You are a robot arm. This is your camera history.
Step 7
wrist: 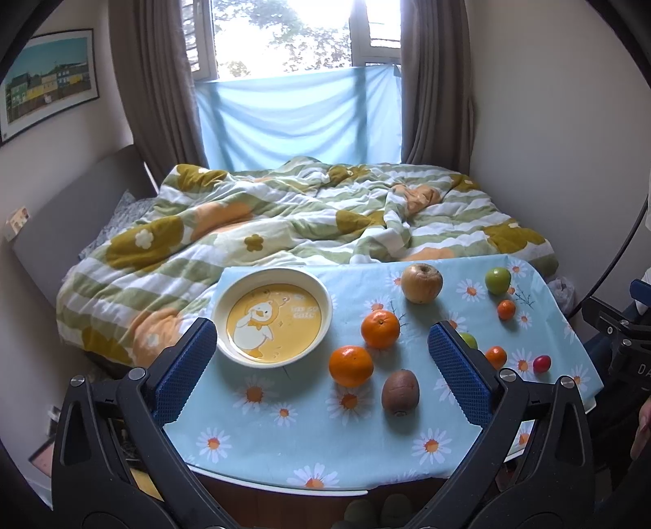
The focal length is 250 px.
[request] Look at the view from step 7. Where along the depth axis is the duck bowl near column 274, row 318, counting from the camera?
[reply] 40.6 centimeters
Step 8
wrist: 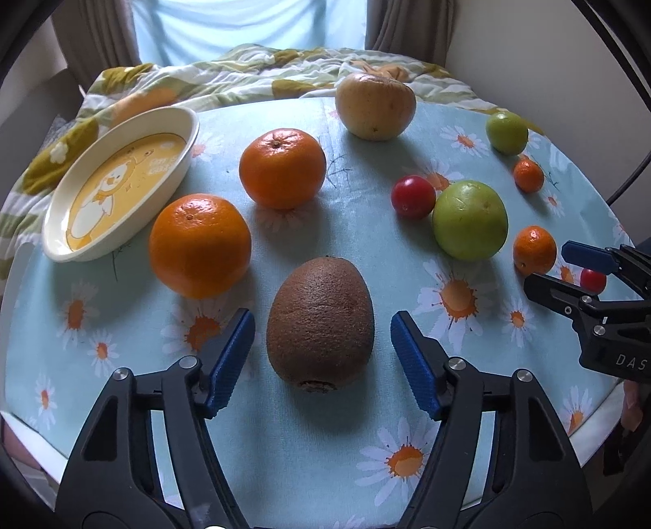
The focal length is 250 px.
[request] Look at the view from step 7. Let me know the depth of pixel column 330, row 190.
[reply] 120.0 centimeters
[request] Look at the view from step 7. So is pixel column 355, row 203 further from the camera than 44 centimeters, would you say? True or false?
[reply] True
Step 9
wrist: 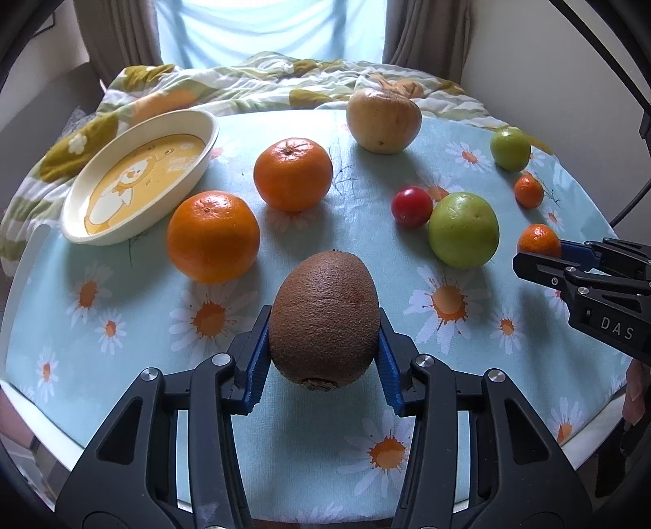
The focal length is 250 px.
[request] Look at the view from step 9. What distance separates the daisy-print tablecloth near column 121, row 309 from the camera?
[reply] 13.9 centimeters
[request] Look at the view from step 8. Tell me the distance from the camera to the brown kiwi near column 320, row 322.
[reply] 9.6 centimeters
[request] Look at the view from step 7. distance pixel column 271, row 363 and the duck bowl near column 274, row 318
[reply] 8.7 centimeters
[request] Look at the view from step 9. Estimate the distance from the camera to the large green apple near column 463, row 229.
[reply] 13.3 centimeters
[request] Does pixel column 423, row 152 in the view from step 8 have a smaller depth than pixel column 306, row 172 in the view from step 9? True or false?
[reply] False
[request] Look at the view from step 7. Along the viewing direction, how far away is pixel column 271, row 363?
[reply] 33.7 centimeters
